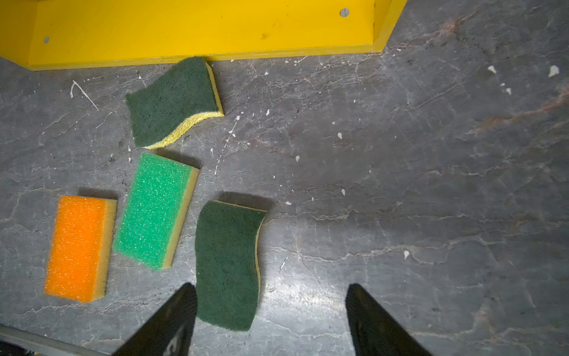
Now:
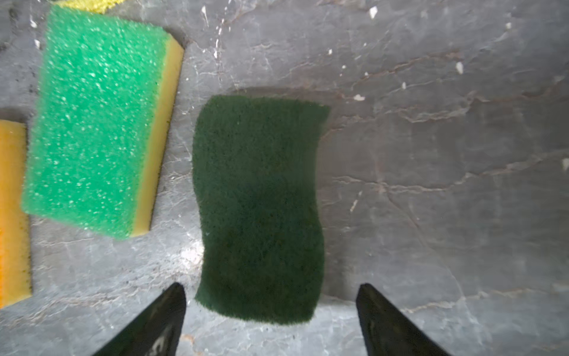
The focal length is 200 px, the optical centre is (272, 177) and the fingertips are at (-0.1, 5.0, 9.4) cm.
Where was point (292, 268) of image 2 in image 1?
[238, 298]
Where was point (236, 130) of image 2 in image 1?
[217, 221]
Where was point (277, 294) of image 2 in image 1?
[230, 312]
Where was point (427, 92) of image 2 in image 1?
[325, 203]
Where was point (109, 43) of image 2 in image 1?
[164, 171]
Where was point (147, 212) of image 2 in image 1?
[171, 256]
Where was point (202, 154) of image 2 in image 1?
[200, 231]
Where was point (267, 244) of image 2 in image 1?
[226, 283]
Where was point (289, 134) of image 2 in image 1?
[241, 227]
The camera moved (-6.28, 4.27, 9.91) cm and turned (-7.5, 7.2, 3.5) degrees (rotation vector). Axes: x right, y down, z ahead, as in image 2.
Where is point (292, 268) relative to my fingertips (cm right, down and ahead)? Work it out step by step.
In image 1: (238, 298)
Lens distortion: small
Without the rotation = (238, 298) rotated by (7.5, -7.2, -3.5) degrees = (221, 270)
Disparity in x = 221 - 292 = -71 px
Pixels from centre = 221 - 272 = -51 px
Depth = (focal length * move right - pixels from centre * move ahead) / disparity = (200 * (-6.28) - (-51) * 9.91) / (-71) = (-1256 - (-505.41)) / (-71) = -750.59 / (-71) = 10.6 cm
Right of the camera ≈ 1.1 cm
Down from the camera ≈ 4.5 cm
Offset = (right, down, depth) - fingertips = (1.1, 4.5, 10.6) - (-0.1, 5.0, 9.4) = (1.2, -0.5, 1.2) cm
Between the fingers? maybe
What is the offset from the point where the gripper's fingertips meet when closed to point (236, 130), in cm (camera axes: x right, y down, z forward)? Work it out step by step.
In image 1: (217, 221)
Lens distortion: small, but non-square pixels can throw off triangulation
Estimated depth ≈ 10.4 cm
Right of the camera = (x - centre x) * depth / focal length = (236 - 272) * 10.4 / 200 = -1.9 cm
Down from the camera = (y - centre y) * depth / focal length = (130 - 177) * 10.4 / 200 = -2.4 cm
Offset = (right, down, depth) - fingertips = (-1.9, -2.4, 10.4) - (-0.1, 5.0, 9.4) = (-1.8, -7.4, 1.0) cm
Between the fingers? no
